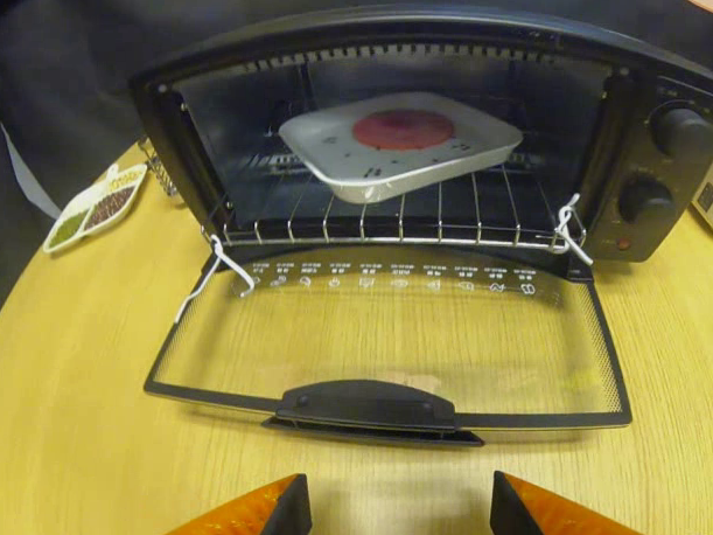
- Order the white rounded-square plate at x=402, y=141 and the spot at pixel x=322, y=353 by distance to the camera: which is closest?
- The spot at pixel x=322, y=353.
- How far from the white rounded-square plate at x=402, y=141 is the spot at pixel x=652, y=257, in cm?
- 23.4 centimetres.
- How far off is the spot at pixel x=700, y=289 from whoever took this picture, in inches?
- 8.3 inches.
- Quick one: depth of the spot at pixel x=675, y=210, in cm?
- 17.2 centimetres.
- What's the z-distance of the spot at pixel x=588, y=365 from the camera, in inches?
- 7.3 inches.
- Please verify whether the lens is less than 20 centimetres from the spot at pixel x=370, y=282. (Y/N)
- N.
